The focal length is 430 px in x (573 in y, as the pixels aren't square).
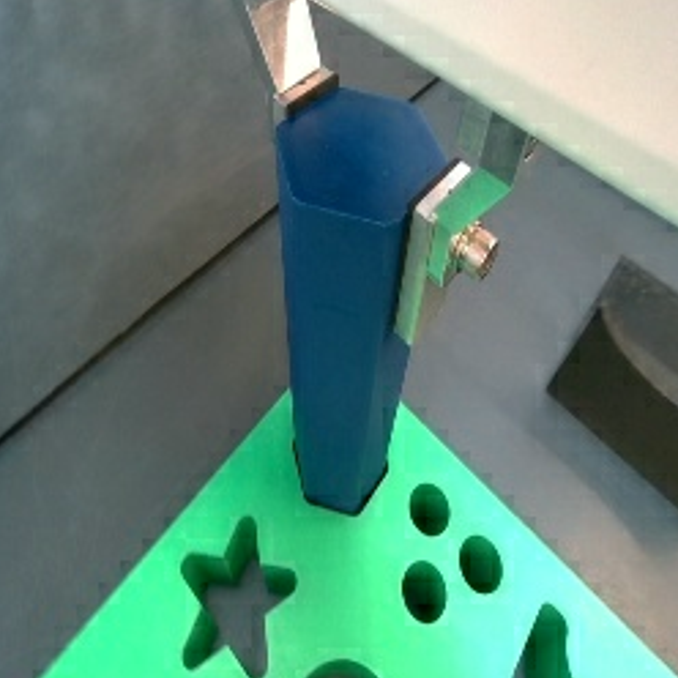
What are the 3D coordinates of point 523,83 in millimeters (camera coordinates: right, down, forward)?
(31, -32, 71)

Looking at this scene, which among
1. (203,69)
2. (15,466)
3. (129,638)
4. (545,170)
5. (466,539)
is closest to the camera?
(129,638)

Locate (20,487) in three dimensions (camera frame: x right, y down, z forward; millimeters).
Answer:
(-206, 72, 269)

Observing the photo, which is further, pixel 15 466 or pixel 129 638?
pixel 15 466

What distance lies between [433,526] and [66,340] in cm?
27.0

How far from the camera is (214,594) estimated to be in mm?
237

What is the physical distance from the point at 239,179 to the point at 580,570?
0.342m

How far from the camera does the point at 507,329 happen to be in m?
0.351

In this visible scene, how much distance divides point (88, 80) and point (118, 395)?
0.167 metres

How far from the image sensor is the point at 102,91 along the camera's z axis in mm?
300

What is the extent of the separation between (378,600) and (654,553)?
0.634 ft

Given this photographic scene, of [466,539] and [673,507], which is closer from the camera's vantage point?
[466,539]

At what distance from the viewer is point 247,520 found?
0.223 meters

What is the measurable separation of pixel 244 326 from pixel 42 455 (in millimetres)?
152

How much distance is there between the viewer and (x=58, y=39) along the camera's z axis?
27.9cm

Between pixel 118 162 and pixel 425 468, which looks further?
pixel 118 162

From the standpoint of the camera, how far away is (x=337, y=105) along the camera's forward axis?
0.436 feet

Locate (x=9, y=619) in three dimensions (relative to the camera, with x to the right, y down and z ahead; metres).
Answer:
(-0.186, 0.119, 0.235)

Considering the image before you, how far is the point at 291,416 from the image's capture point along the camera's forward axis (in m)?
0.249

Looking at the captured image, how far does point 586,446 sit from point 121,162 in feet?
1.221

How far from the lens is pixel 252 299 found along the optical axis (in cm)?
35.0

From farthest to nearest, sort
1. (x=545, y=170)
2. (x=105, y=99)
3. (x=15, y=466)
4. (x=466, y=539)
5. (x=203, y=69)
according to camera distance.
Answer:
1. (x=545, y=170)
2. (x=203, y=69)
3. (x=105, y=99)
4. (x=15, y=466)
5. (x=466, y=539)

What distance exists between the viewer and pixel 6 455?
279 mm
